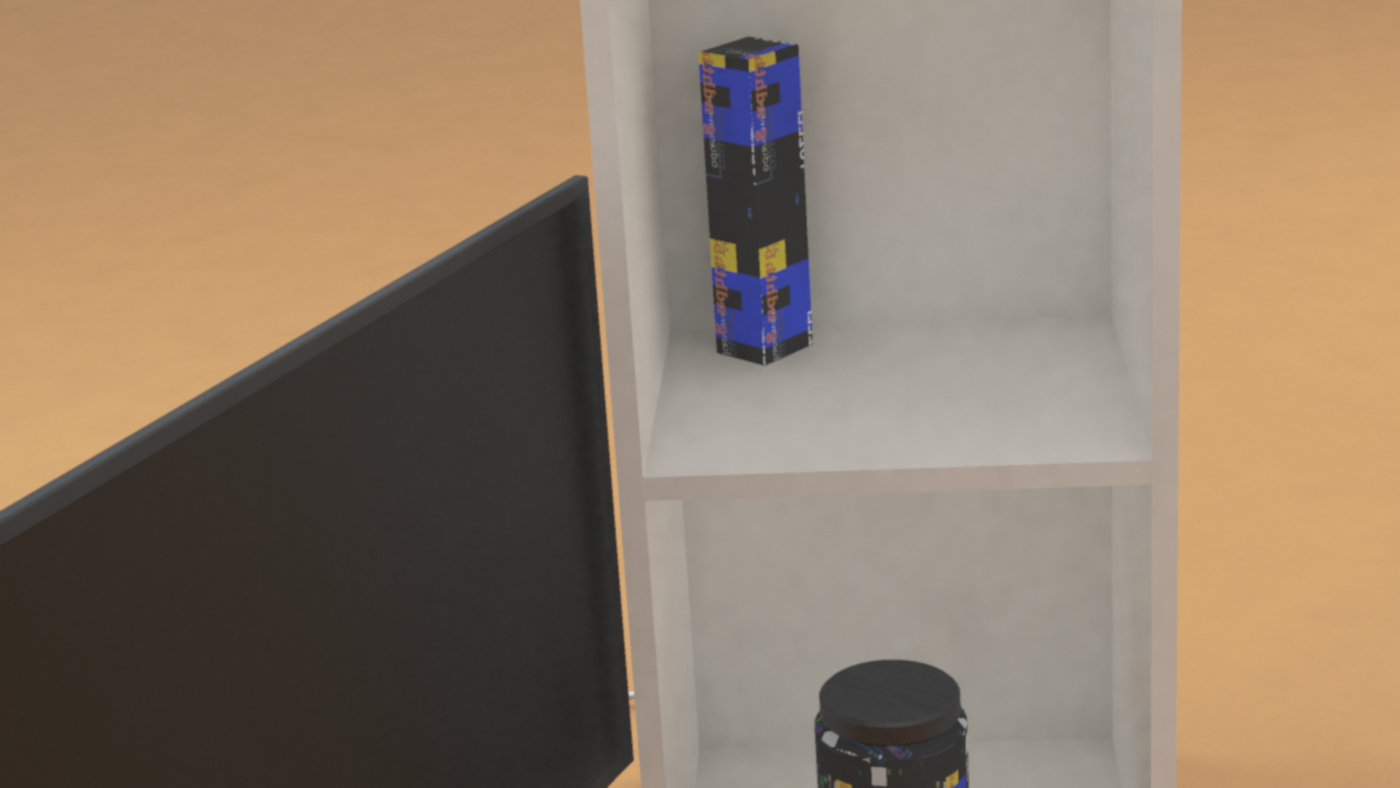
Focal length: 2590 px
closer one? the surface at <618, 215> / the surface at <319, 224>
surface at <618, 215>
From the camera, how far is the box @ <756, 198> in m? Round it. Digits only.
1.5
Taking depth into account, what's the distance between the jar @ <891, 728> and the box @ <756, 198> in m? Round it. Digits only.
0.3
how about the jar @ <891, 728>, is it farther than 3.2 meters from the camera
nope
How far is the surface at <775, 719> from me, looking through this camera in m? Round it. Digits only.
1.7
